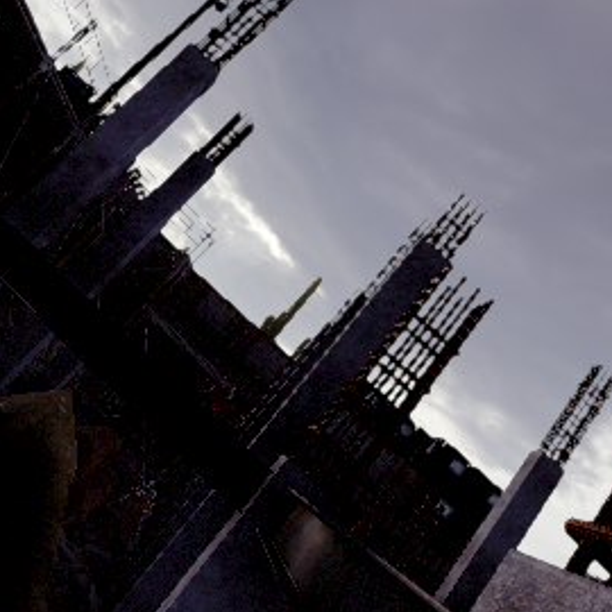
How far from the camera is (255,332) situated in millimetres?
43325

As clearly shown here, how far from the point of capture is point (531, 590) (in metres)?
1.37

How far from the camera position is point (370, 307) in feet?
36.9

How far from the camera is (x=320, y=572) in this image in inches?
154

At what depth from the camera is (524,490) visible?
16.3m

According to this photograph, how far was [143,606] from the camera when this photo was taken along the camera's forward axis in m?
10.3

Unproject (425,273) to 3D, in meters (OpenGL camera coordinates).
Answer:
(1.83, 0.62, -11.45)

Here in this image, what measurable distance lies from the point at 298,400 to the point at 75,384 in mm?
13604

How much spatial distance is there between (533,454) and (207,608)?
1245 cm

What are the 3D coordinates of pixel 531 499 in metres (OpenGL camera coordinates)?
(4.62, -3.75, -16.26)

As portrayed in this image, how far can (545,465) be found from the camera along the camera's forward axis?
1640 cm

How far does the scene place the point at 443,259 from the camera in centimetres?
1151

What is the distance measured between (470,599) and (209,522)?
744cm

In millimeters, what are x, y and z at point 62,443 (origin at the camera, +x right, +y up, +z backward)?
(-3818, -1985, -11867)

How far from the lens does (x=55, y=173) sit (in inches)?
431
